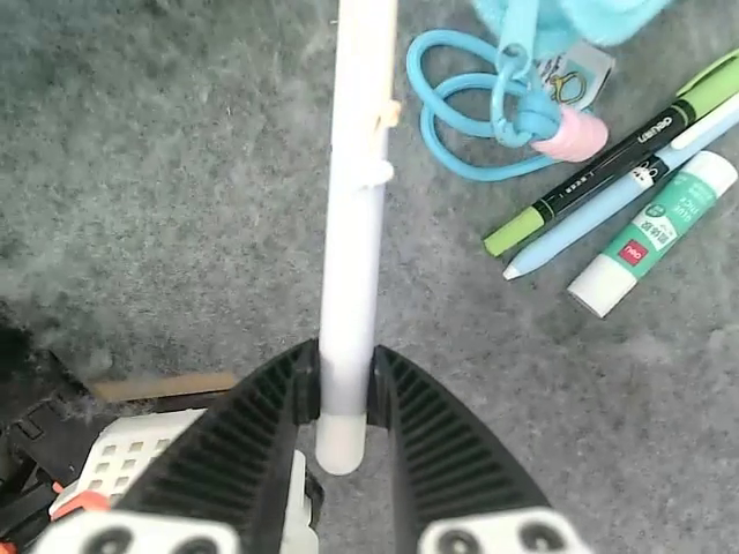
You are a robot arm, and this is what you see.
### Is the white pen at 357,174 nearer the camera than the surface at 320,216, or is it the reverse?
white pen at 357,174

### Is the surface at 595,231 nearer the camera than the surface at 30,157, or is it the reverse?
surface at 30,157

### Is the surface at 51,388 nearer the camera than the surface at 352,532, or is it the reverse?
surface at 51,388

### Report the depth value at the surface at 525,148. Give it in cm.
22.2

### Tell me the distance between the camera and the surface at 477,335. Give it in cm.
23.9

